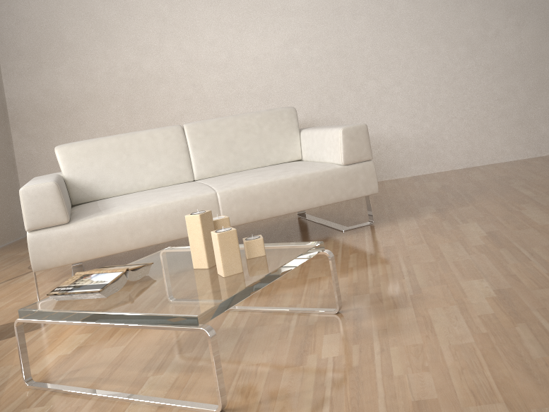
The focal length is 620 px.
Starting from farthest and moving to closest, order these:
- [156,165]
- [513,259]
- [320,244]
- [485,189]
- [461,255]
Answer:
[485,189]
[156,165]
[461,255]
[513,259]
[320,244]

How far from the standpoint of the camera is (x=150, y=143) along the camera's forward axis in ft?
12.0

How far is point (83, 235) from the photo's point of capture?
2958 millimetres

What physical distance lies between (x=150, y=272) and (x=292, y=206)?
117cm

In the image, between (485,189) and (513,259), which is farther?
(485,189)

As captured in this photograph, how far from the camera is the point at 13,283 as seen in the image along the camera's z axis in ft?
12.2

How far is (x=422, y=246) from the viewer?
2893 millimetres

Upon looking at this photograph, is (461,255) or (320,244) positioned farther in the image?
(461,255)

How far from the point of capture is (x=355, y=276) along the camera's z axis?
8.63 ft

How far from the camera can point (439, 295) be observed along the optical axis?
2228mm

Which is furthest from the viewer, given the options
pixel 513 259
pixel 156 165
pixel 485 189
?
pixel 485 189

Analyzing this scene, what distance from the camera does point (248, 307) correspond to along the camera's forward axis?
8.05ft

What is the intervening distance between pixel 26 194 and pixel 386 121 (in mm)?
3052

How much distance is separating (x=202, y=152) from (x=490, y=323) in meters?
2.20

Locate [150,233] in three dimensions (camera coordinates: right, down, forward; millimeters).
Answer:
(-592, 125, 3045)

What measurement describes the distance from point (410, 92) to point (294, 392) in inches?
146

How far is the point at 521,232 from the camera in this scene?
111 inches

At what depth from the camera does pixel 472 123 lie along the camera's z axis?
4.96 m

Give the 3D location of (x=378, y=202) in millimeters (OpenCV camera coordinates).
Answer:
(700, -25, 4200)

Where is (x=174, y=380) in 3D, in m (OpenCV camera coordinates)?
(-0.29, 0.50, 1.94)

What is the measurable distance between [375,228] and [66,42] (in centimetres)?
336

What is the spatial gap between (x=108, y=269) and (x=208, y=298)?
0.54m

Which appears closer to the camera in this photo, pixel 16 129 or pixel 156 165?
pixel 156 165
